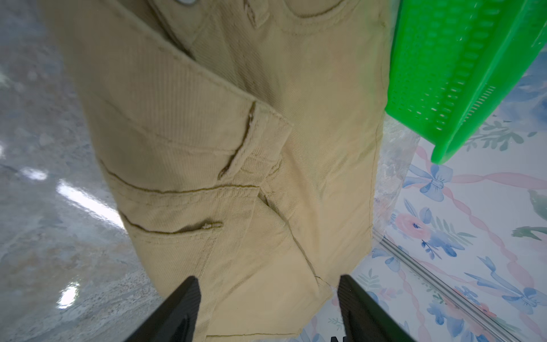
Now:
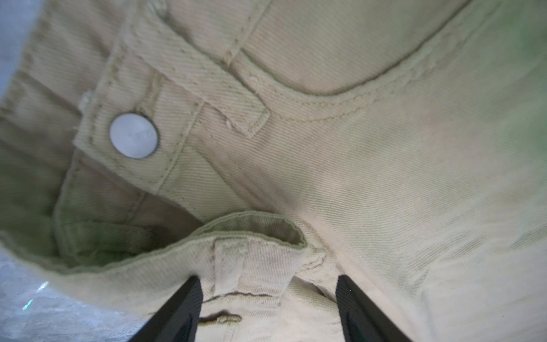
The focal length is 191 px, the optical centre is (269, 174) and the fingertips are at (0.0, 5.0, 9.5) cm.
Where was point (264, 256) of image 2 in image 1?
[273, 129]
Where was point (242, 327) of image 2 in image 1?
[222, 234]
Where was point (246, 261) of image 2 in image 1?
[265, 131]
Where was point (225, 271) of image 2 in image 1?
[254, 135]
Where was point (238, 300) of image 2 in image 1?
[230, 193]
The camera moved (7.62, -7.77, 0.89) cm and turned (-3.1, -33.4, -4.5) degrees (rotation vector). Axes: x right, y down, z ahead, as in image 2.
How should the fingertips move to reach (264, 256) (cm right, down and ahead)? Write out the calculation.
Match in image 1: (273, 129)
Lens distortion: small
With the camera's turn undone = (273, 129) rotated by (3.1, 33.4, 4.5) degrees = (407, 112)
Parallax in y = 112 - 256 = -144 px
Pixels from centre = 112 - 174 = -62 px
Depth = (focal length · move down - pixels from centre · move ahead) / parallax = (191 · (-7.77) - (-62) · 0.89) / (-144) = (-1484.07 - (-55.18)) / (-144) = -1428.89 / (-144) = 9.9 cm
Right of the camera ≈ -0.2 cm
Down from the camera ≈ 4.0 cm
Offset = (right, down, depth) - fingertips = (-0.2, 4.0, 9.9) - (0.0, 5.0, 9.5) = (-0.2, -1.0, 0.4) cm
If I closed now, would that point be between the fingertips? maybe
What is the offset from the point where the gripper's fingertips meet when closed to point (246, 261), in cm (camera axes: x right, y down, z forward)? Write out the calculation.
Match in image 1: (265, 131)
Lens distortion: small
With the camera's turn undone = (265, 131) rotated by (3.1, 33.4, 4.5) degrees = (395, 115)
Parallax in x = 395 - 246 = 149 px
Pixels from centre = 395 - 269 = 126 px
Depth = (focal length · move right - pixels from centre · move ahead) / parallax = (191 · 7.62 - 126 · 0.89) / 149 = (1455.42 - 112.14) / 149 = 1343.28 / 149 = 9.0 cm
Right of the camera ≈ -1.1 cm
Down from the camera ≈ 3.9 cm
Offset = (right, down, depth) - fingertips = (-1.1, 3.9, 9.0) - (0.0, 5.0, 9.5) = (-1.1, -1.1, -0.5) cm
If I closed now, would that point be between the fingertips? maybe
